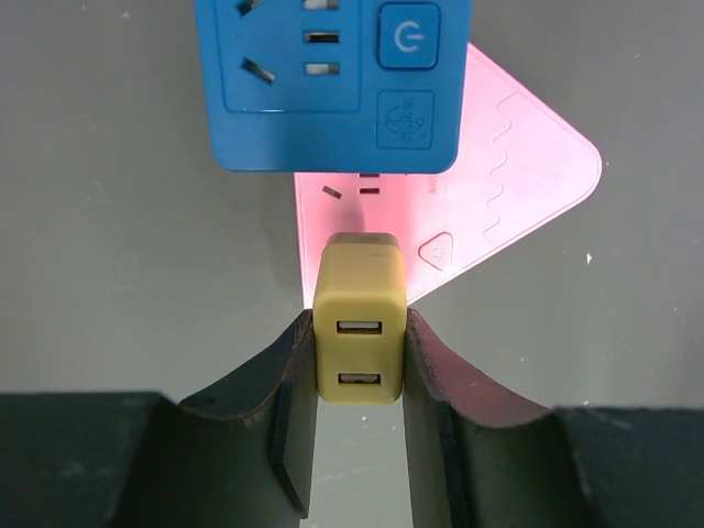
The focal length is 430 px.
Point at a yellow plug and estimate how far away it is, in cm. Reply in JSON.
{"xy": [360, 307], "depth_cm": 11.9}
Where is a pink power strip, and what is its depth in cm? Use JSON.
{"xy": [524, 167], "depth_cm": 15.9}
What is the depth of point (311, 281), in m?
0.184
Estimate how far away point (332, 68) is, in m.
0.105
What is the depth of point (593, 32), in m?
0.186
